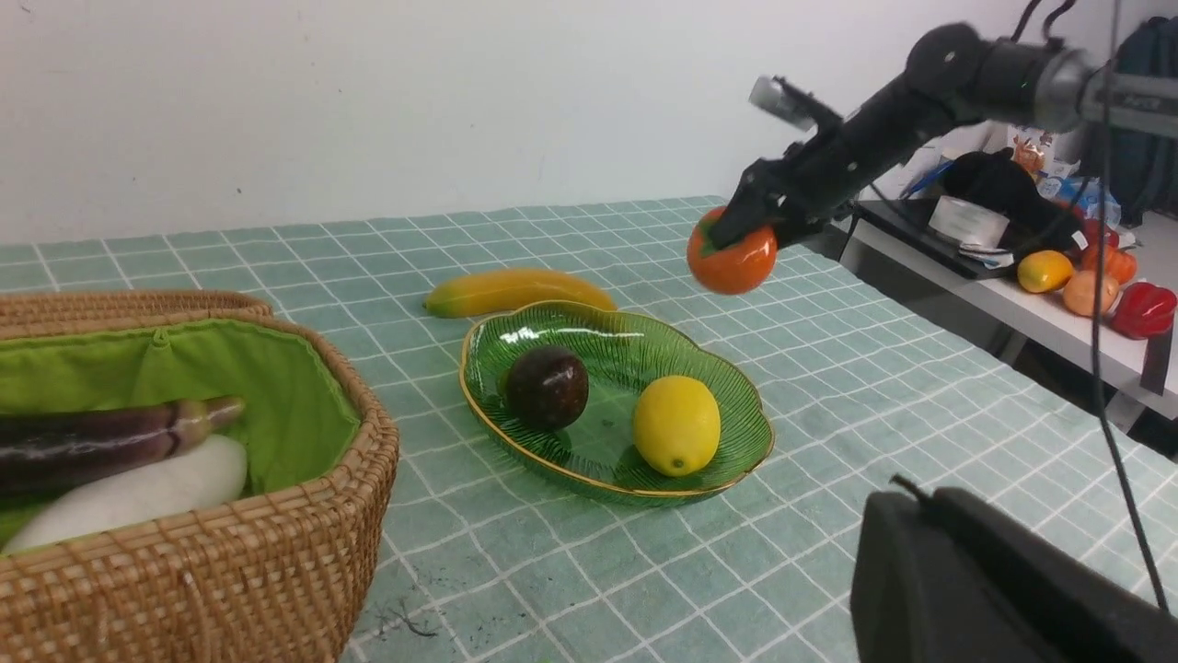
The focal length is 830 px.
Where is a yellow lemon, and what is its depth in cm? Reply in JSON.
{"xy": [676, 411], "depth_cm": 59.5}
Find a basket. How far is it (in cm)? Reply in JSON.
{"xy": [226, 583], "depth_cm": 33.1}
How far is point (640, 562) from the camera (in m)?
0.536
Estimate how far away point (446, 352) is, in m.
0.692
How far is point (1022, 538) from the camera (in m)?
0.099
